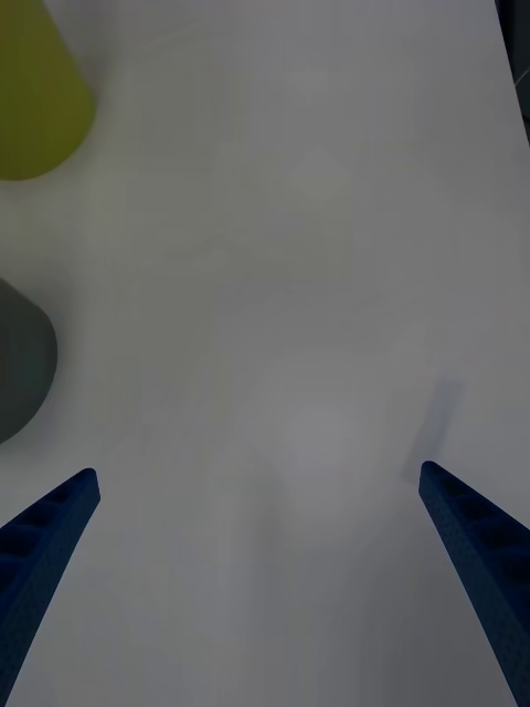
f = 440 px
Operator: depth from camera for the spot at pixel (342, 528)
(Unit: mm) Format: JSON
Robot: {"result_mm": 321}
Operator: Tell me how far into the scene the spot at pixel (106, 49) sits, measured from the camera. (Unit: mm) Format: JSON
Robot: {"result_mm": 526}
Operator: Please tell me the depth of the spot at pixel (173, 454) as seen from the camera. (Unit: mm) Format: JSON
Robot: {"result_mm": 366}
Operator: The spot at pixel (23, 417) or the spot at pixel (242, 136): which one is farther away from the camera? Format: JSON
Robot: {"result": "spot at pixel (242, 136)"}
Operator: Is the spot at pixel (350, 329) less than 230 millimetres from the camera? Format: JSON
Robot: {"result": false}
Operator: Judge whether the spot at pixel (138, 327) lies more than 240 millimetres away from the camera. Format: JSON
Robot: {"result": true}
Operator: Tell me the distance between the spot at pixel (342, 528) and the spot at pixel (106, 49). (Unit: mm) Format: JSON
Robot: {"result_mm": 599}
